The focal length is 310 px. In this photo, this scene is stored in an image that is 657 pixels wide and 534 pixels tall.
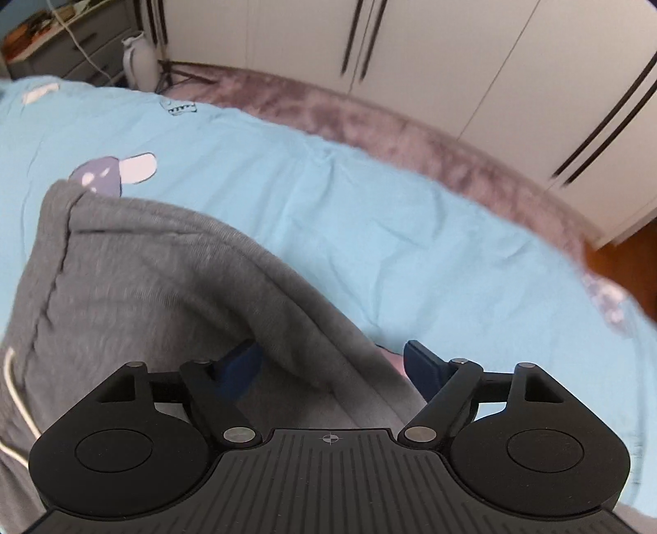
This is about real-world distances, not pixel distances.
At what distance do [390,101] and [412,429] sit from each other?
3.470 feet

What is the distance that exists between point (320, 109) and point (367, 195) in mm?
843

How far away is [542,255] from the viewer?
27.0 cm

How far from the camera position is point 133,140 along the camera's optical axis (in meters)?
0.229

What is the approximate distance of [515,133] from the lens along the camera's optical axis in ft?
2.575

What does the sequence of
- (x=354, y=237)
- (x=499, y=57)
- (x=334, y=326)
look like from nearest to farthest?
(x=334, y=326) → (x=354, y=237) → (x=499, y=57)

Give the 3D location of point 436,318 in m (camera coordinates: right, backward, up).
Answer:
(0.074, -0.210, -0.033)

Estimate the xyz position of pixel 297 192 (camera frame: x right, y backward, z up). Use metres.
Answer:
(-0.028, -0.232, 0.063)

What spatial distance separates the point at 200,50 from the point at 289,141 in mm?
1092

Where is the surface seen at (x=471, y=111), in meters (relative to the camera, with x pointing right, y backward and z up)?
(0.437, -0.802, 0.513)

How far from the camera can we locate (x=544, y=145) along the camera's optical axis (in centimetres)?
75.9

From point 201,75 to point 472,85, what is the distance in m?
0.985

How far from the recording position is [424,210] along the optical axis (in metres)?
0.252

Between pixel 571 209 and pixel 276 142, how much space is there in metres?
1.186

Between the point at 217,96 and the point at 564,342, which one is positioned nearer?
the point at 564,342

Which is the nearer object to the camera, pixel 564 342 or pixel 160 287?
pixel 160 287

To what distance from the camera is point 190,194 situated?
8.48 inches

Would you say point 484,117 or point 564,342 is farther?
point 484,117

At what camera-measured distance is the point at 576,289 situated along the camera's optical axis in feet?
0.861

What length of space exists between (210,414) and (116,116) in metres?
0.350

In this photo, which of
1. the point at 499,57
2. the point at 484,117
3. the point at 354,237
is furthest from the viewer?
the point at 484,117

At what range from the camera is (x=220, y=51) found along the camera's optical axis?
87.9 centimetres

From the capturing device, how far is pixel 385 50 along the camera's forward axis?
73.1 cm
